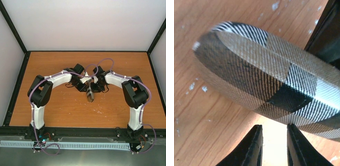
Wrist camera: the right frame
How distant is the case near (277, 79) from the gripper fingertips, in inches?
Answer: 2in.
